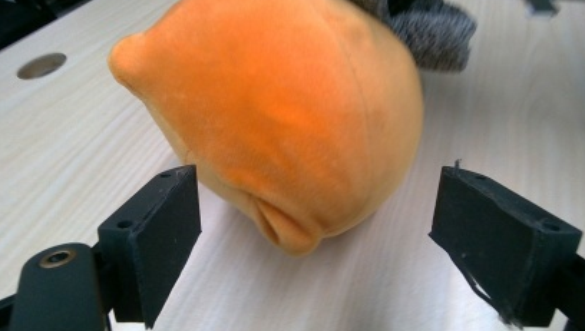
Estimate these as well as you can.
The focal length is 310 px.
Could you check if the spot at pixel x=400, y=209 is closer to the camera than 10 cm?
Nope

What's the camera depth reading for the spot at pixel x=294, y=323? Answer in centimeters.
14.6 cm

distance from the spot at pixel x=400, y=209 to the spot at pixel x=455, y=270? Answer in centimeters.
4.1 cm

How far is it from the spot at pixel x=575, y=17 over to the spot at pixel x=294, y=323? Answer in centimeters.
36.3 cm

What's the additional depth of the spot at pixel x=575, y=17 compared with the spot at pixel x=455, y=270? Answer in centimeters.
13.4 cm

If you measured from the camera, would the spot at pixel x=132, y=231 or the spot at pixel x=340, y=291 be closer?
The spot at pixel x=132, y=231

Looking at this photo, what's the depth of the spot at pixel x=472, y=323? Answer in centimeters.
13.9 cm

